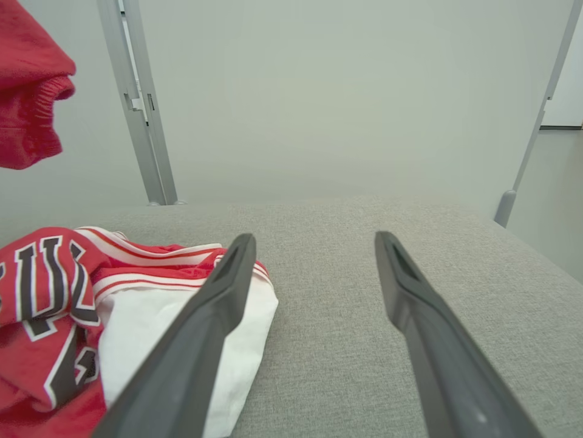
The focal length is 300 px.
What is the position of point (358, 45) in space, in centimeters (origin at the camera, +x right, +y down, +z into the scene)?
(14.7, -37.9, 64.4)

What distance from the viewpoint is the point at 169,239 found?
0.369m

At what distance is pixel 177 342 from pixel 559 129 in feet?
13.195

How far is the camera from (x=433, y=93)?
70.4 cm

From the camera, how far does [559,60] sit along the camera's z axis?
682mm

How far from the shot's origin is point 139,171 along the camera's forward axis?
0.744 meters

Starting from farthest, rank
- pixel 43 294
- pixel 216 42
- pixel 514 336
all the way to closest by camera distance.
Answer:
pixel 216 42, pixel 514 336, pixel 43 294

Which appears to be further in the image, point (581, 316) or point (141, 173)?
point (141, 173)

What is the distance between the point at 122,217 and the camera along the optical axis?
1.425ft

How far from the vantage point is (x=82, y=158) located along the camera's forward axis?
0.718 metres

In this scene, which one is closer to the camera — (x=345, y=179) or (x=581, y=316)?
(x=581, y=316)

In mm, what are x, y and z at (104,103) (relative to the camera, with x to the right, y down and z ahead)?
(-412, -255, 665)

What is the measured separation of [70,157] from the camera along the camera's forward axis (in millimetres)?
713

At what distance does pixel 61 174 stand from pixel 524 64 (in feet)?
3.781

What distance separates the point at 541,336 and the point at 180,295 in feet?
1.001

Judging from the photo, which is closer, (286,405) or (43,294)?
(43,294)

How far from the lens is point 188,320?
0.237ft

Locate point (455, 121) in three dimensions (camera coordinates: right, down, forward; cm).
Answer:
(41.6, -24.6, 74.1)

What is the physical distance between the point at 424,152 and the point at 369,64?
0.884 ft

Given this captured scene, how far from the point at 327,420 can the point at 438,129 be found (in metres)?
0.747

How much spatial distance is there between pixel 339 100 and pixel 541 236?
1.274 meters

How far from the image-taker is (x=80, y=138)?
0.696 metres

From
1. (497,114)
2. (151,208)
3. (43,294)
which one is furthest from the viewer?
(497,114)
